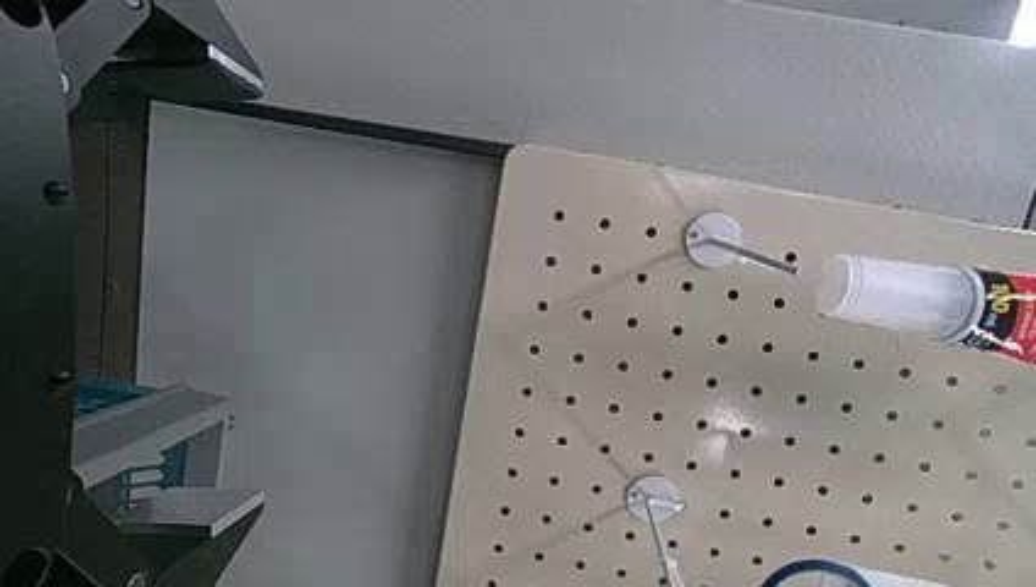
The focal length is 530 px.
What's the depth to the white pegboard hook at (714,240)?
The camera sees the white pegboard hook at (714,240) at a depth of 32.4 cm.
